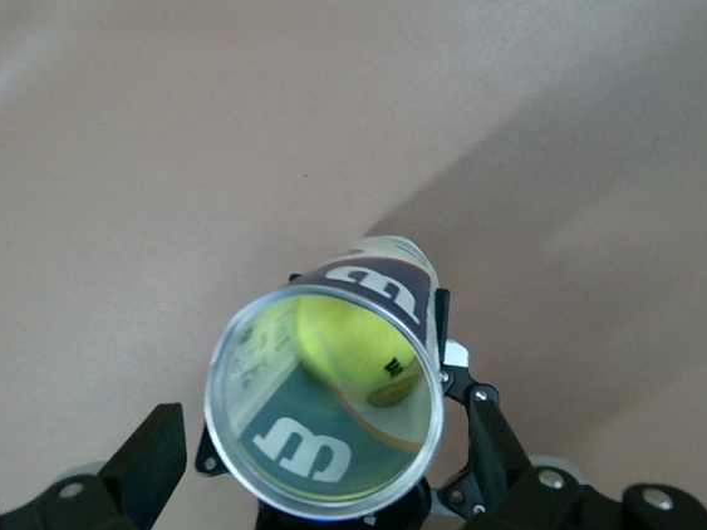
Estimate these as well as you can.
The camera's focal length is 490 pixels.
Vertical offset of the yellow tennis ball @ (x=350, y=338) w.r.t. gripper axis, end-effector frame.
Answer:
Up 0.3 inches.
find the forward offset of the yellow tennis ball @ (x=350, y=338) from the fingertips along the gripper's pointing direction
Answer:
~2.1 inches.
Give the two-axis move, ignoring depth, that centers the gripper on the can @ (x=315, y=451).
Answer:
Left 0.2 inches, down 0.9 inches.
